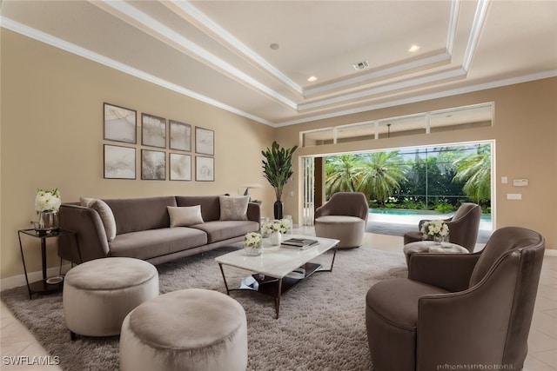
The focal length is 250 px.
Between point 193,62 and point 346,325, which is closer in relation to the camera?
point 346,325

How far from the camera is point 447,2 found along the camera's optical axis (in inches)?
112

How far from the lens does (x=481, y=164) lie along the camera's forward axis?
844 centimetres

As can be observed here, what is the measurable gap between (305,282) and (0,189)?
11.3ft

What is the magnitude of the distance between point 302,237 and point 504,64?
3945 millimetres

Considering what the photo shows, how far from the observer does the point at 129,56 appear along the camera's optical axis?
11.5ft

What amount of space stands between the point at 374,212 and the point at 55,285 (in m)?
10.4

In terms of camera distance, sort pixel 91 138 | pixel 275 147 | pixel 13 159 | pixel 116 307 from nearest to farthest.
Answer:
pixel 116 307, pixel 13 159, pixel 91 138, pixel 275 147

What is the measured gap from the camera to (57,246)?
316 centimetres

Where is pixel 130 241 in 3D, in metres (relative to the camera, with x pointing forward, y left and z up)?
(2.86, 1.67, -0.63)

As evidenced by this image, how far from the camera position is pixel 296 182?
6.87 meters

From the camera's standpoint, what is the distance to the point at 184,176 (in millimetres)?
4734

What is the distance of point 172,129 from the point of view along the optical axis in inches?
178

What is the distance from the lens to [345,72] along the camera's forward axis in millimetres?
4695

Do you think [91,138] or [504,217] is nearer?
[91,138]

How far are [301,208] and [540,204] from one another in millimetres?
4584

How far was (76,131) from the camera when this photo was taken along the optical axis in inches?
131

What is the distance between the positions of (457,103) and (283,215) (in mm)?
4454

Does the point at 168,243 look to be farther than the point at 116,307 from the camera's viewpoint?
Yes

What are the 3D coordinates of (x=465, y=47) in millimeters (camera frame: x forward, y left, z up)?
(3566, -2631, 1951)

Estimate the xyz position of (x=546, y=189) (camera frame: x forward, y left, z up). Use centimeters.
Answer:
(399, -423, -7)

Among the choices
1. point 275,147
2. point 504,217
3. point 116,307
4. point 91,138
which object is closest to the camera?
point 116,307

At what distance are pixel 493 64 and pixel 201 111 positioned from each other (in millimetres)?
4916
